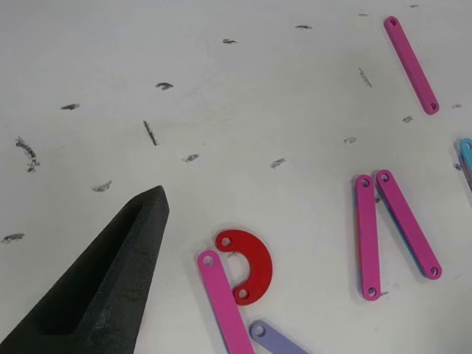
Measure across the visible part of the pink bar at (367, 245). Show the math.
True span ≈ 13.1 cm
Endpoints: (363, 175), (371, 300)
Span in the image = √((371 − 363)² + (300 − 175)²) = 125 px
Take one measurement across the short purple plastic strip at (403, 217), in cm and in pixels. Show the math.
True span ≈ 13.0 cm
Endpoints: (379, 171), (436, 278)
Span in the image = √((436 − 379)² + (278 − 171)²) = 121 px
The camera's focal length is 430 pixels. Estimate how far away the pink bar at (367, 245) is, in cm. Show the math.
Depth = focal length × true span / span in the image = 430 × 13.1 / 125 = 45.1 cm
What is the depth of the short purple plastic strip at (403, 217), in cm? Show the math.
Depth = focal length × true span / span in the image = 430 × 13.0 / 121 = 46.2 cm
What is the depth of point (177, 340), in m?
0.372
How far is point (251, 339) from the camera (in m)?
0.394
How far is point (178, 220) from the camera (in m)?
0.393
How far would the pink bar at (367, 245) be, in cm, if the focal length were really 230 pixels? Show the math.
Depth = focal length × true span / span in the image = 230 × 13.1 / 125 = 24.1 cm
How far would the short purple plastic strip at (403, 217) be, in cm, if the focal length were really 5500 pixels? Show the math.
Depth = focal length × true span / span in the image = 5500 × 13.0 / 121 = 590.9 cm
